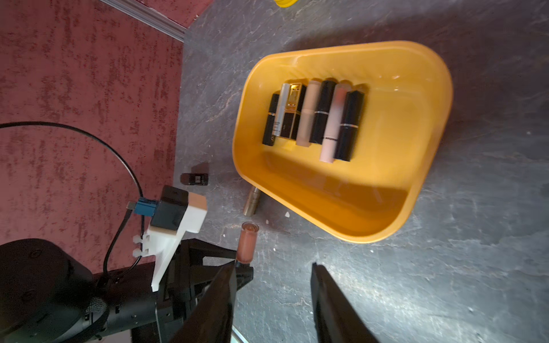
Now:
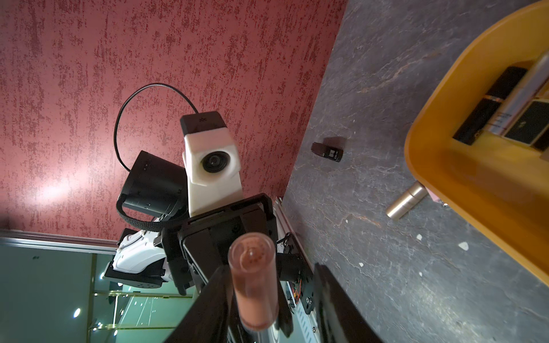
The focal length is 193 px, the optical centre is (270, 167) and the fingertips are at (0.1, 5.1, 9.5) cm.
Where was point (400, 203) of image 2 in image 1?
[249, 202]
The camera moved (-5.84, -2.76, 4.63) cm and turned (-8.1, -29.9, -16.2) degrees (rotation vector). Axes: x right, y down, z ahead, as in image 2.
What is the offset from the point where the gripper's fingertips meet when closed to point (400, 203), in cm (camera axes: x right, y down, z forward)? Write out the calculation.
In image 1: (249, 202)
Lens distortion: small
Corrected for the turn = (249, 202) rotated by (8.1, 29.9, 16.2) degrees = (347, 183)
Parallax in x = 347 − 400 = -53 px
Pixels from centre = 347 − 270 = 77 px
Depth = (focal length × move right − pixels from centre × move ahead) ÷ parallax = (193 × (-5.84) − 77 × 4.63) ÷ (-53) = (-1127.12 − 356.51) ÷ (-53) = -1483.63 ÷ (-53) = 28.0 cm
Right of the camera ≈ 18.9 cm
Down from the camera ≈ 4.9 cm
From the fingertips = (right, down, depth) − fingertips = (18.9, 4.9, 28.0) − (0.1, 5.1, 9.5) = (18.8, -0.2, 18.5) cm
Between the fingers? no
